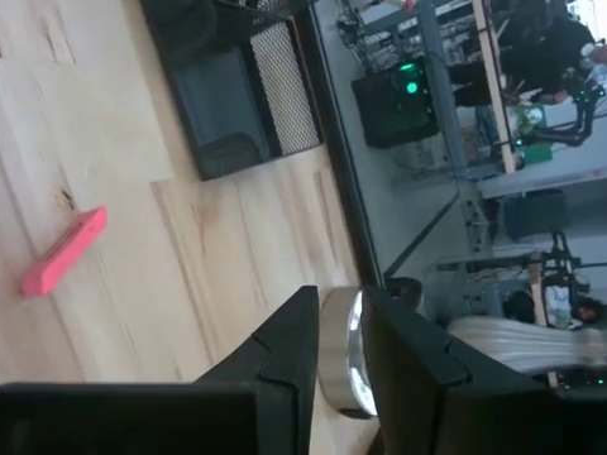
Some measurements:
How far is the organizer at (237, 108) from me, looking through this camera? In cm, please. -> 33.0 cm.
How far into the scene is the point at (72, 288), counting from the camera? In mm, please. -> 199 mm.
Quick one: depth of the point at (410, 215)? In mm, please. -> 3341 mm.
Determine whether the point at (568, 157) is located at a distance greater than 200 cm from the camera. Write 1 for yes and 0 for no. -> 1
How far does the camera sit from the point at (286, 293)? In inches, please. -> 13.8 in.
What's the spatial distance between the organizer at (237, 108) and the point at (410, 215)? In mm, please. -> 3149 mm.
